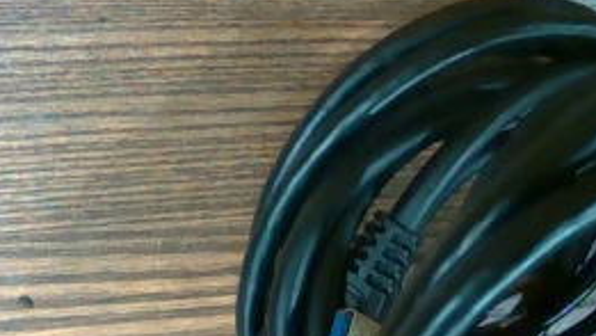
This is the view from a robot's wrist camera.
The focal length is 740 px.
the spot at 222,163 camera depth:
15.1 cm.
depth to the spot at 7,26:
13.6 cm.
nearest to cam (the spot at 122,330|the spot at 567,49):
The spot at 567,49.
